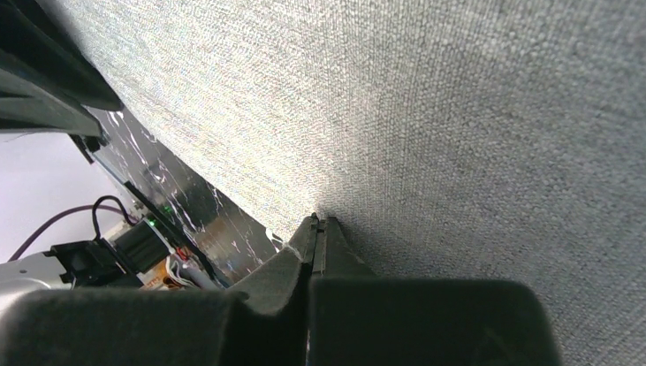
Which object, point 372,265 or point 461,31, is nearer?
point 461,31

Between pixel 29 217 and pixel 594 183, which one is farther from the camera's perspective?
pixel 29 217

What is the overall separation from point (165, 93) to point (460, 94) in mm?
159

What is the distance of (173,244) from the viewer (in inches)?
21.35

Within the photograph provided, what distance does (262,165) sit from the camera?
159 mm

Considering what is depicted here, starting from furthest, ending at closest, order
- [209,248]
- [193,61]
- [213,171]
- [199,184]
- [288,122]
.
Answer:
[209,248], [199,184], [213,171], [193,61], [288,122]

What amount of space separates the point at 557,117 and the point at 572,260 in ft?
0.110

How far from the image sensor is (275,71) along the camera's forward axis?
0.365 ft

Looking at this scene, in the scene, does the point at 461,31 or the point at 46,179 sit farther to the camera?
the point at 46,179

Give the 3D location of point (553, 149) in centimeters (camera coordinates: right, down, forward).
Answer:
(4.1, -0.6, 6.6)

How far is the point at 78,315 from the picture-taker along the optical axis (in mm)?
33

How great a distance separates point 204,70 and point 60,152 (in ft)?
2.204

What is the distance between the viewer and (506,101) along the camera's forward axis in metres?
0.067

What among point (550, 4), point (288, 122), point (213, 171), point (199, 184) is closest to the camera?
point (550, 4)

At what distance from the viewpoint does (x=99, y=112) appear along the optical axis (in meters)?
0.365

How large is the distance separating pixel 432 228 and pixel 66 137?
744 mm

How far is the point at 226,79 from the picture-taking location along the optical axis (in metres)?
0.135

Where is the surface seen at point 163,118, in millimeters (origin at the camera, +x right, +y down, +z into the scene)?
(-91, -36, 220)

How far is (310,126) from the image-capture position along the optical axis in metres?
0.116

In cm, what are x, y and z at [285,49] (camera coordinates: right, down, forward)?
(-1.0, -3.5, 10.2)

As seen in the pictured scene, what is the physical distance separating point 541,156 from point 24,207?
0.819 m

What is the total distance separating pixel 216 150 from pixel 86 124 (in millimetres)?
118

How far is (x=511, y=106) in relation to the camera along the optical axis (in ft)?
0.219
